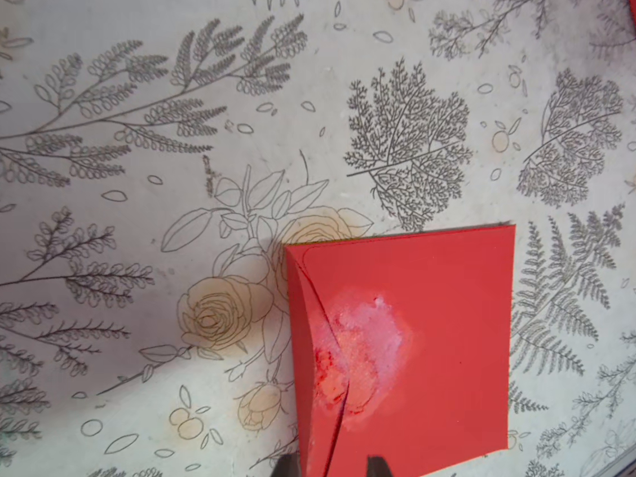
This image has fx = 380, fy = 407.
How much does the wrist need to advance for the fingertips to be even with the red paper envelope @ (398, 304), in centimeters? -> 7.1
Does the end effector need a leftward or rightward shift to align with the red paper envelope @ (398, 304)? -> right
